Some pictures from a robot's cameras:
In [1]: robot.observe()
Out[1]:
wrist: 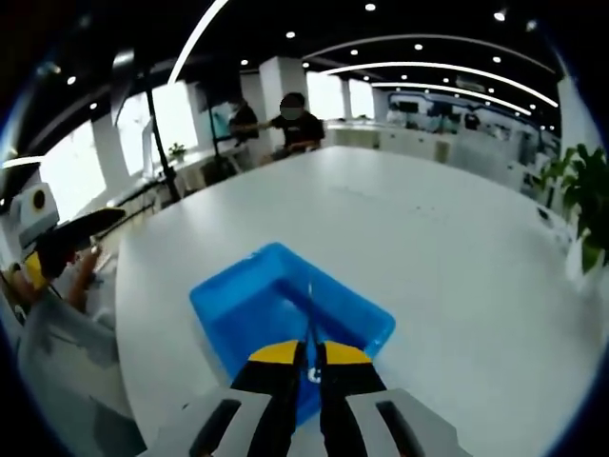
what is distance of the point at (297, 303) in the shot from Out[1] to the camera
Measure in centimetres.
22.6
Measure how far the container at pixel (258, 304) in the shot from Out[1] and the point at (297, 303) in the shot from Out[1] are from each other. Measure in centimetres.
4.8
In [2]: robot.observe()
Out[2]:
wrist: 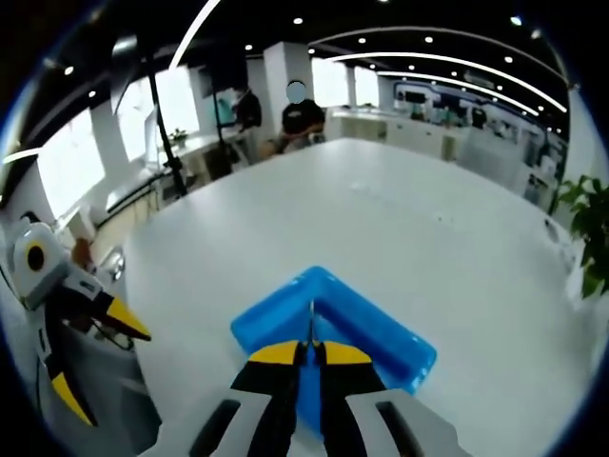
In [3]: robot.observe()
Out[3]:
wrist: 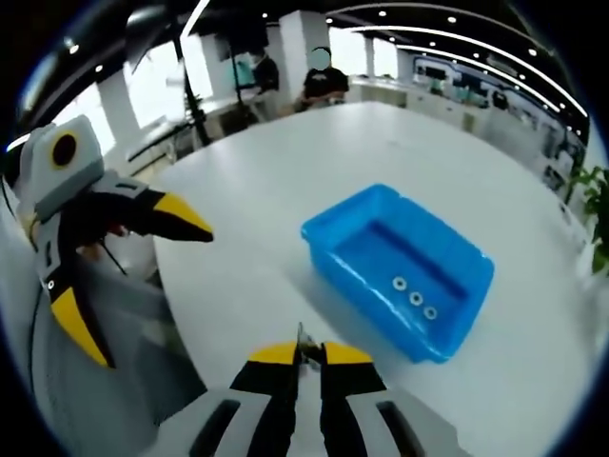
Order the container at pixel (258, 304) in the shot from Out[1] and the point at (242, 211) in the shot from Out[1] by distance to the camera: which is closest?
container at pixel (258, 304) in the shot from Out[1]
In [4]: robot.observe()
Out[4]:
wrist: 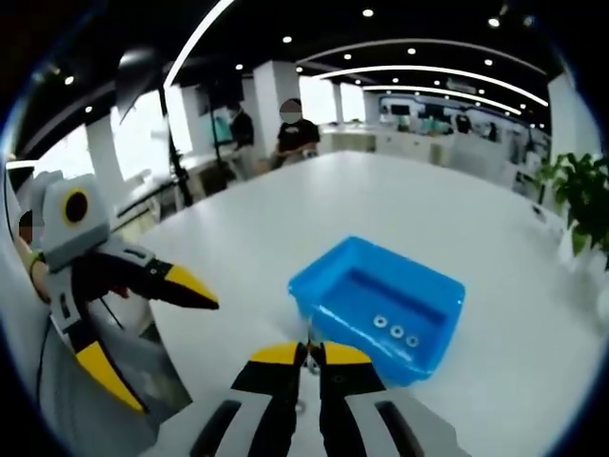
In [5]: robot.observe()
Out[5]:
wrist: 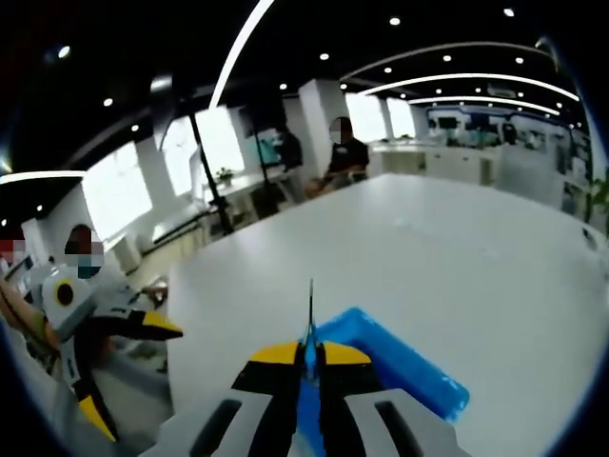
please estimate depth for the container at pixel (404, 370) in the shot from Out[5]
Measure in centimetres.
15.9
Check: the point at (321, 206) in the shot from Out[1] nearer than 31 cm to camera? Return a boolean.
false
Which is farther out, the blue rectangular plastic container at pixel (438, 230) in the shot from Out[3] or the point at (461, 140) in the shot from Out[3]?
point at (461, 140) in the shot from Out[3]
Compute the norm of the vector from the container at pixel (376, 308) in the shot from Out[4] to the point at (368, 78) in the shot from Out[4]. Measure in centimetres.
656.9
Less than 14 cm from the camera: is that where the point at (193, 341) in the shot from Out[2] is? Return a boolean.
false
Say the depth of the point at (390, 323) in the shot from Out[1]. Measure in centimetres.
13.8
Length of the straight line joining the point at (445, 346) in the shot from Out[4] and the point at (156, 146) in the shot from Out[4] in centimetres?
102.5
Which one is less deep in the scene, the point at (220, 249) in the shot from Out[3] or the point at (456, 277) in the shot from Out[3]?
point at (456, 277) in the shot from Out[3]
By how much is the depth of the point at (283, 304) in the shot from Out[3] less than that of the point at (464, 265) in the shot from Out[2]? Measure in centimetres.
7.9
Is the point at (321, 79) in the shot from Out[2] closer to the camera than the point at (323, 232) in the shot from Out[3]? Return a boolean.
false
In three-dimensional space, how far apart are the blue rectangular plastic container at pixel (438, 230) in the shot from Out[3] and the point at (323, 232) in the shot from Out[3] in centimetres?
12.4
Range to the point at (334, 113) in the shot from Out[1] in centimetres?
463.8
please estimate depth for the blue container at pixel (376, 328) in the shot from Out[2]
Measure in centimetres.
19.1
